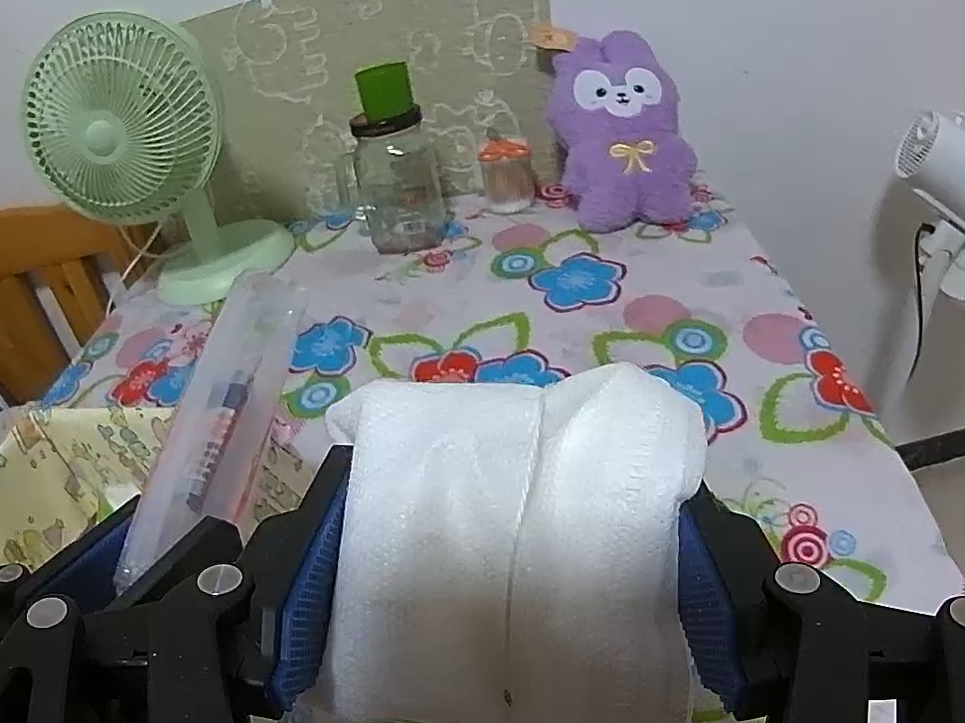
Input: Name the smaller of the two real objects: the folded white cloth pack @ (513, 537) or the purple plush rabbit @ (622, 132).
Output: the folded white cloth pack
Input: When the folded white cloth pack @ (513, 537) is the comparison point, does the purple plush rabbit @ (622, 132) sit closer to the camera or farther from it?
Output: farther
Input: Relative to the purple plush rabbit @ (622, 132), is the folded white cloth pack @ (513, 537) up or down in the image?
Output: down
